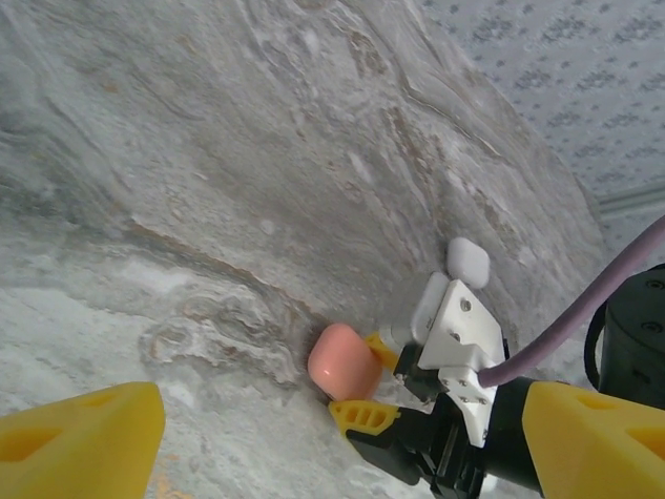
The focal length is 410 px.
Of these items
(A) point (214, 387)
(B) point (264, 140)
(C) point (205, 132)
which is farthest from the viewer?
(B) point (264, 140)

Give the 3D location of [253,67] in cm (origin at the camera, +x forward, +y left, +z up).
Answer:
(29.6, 5.7, 13.1)

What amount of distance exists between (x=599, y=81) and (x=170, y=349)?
26.19 inches

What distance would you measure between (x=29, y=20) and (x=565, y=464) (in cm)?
28.2

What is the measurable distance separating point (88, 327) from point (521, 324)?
469 millimetres

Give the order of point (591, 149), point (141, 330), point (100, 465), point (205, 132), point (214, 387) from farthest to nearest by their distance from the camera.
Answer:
point (591, 149), point (205, 132), point (214, 387), point (141, 330), point (100, 465)

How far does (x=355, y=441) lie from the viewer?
242 millimetres

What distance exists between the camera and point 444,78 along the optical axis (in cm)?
48.6

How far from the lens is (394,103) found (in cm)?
40.7

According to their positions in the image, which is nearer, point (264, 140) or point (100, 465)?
point (100, 465)

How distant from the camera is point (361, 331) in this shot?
1.053 feet

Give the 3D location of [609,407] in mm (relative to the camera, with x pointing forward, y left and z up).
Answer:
(76, -52, -30)

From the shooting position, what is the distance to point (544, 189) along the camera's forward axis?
64.1cm

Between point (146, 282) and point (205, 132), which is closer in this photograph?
point (146, 282)

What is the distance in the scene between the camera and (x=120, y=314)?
209mm

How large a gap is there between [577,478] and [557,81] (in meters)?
0.658

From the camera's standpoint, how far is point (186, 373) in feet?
0.742

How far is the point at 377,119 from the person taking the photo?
38.3 cm

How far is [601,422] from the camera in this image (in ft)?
0.233

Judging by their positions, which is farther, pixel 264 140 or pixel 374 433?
pixel 264 140

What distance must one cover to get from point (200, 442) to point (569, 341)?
566mm

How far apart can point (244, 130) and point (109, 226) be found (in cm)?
11.1

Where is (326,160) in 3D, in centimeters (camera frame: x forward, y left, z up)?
(32.9, 0.5, 7.1)
